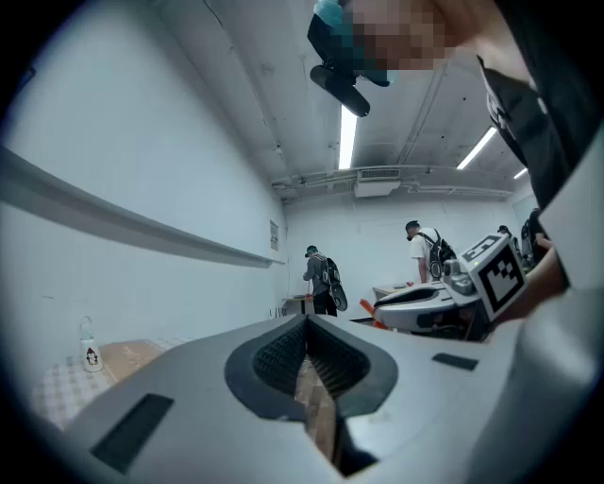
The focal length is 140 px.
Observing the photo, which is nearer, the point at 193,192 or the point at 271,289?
the point at 193,192

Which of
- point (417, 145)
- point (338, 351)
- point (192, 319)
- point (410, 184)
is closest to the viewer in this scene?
point (338, 351)

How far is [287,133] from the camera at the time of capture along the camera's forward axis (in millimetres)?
1877

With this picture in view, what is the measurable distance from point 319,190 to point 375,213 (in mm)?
1358

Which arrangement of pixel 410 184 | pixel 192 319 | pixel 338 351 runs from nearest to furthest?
1. pixel 338 351
2. pixel 192 319
3. pixel 410 184

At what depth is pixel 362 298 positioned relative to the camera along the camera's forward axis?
8.521 feet

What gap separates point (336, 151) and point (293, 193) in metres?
1.270

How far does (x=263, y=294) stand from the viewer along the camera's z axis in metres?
2.153

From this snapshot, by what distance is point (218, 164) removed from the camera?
1.258 metres

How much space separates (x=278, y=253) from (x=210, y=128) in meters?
2.179

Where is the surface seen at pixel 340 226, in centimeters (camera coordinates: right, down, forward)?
(79.8, -35.7, 300.4)

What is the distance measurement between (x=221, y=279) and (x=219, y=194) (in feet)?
2.864

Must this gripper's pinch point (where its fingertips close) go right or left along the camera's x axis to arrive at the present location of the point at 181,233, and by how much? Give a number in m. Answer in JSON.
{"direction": "left", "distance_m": 0.922}

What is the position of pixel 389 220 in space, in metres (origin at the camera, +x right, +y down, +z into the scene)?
(1.879, -0.486, 2.822)

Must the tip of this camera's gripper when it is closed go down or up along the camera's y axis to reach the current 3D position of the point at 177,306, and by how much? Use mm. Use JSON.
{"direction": "down", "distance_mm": 430}

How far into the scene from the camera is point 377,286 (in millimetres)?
2581

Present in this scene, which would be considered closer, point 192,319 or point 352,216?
point 192,319

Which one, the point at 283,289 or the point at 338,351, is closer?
the point at 338,351

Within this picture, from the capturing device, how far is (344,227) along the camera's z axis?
2.983m

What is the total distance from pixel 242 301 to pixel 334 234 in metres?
2.169

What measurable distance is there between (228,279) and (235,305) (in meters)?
0.322

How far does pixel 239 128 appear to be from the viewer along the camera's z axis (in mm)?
1559

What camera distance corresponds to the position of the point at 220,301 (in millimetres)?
1273

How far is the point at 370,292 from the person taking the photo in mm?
2594

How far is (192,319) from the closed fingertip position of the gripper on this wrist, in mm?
1351

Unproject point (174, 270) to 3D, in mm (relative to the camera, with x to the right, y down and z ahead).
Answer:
(-980, 212, 855)

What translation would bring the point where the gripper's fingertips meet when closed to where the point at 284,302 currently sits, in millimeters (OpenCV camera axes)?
(-359, 1059, 2447)
